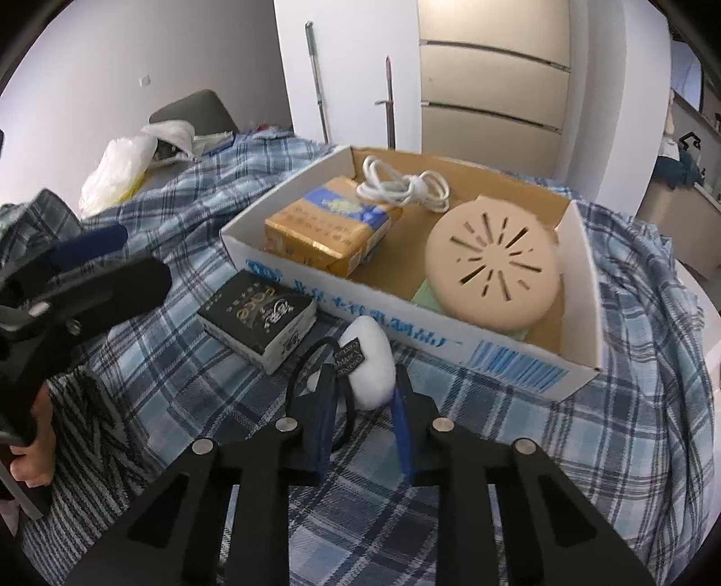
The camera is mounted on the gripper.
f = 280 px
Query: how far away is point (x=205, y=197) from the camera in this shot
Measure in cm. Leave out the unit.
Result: 27.8
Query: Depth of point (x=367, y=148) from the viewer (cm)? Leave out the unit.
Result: 26.3
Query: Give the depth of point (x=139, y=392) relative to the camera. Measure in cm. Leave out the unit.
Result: 14.0
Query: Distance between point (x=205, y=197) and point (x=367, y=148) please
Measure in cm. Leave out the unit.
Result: 19.8
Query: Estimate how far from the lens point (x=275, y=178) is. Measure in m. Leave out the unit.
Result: 0.307
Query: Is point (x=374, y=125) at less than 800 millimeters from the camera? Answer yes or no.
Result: no
